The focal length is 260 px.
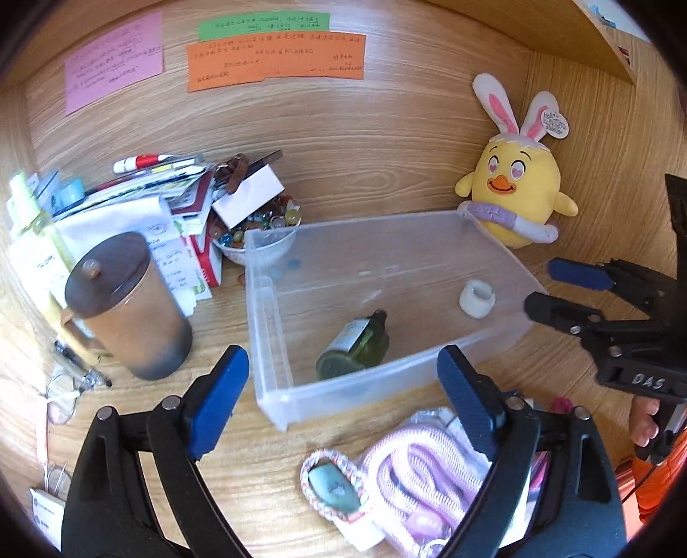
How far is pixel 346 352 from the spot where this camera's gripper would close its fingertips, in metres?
0.044

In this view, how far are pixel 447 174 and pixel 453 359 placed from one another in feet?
1.295

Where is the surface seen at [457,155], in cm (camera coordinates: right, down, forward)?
(19.3, -20.5, 37.9)

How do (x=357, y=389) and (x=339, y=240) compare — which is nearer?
(x=357, y=389)

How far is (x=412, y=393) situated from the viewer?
0.683ft

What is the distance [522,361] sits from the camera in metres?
0.227

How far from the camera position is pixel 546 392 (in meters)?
0.195

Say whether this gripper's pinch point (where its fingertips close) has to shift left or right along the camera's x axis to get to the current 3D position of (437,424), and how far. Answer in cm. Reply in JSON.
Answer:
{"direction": "right", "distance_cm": 6.8}

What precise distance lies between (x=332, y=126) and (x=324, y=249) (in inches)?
6.48

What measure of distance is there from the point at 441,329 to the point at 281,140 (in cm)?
28.9

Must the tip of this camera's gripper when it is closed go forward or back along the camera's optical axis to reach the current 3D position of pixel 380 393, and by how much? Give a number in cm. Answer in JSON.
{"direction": "forward", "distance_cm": 6.4}

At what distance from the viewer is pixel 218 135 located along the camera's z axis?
25.7 cm

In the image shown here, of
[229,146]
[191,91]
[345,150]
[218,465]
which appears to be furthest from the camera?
[345,150]

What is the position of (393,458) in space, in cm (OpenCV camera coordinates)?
(3.4, 12.1, 14.3)

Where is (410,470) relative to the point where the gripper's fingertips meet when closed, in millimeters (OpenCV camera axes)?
(45, 92, 4)

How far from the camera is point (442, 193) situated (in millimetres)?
426

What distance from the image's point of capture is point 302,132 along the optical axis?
292mm

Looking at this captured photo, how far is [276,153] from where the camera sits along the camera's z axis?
0.261m

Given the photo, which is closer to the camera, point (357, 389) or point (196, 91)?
point (357, 389)

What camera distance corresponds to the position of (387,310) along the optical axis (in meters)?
0.274

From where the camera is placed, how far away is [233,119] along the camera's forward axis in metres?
0.250

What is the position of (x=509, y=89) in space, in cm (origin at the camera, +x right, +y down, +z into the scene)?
(28.7, -32.3, 29.9)

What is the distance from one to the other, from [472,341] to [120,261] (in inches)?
10.28

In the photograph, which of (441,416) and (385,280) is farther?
(385,280)

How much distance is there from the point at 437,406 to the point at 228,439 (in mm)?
177

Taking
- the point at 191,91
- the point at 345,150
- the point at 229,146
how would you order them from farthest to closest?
1. the point at 345,150
2. the point at 229,146
3. the point at 191,91

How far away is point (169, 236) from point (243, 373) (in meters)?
0.171
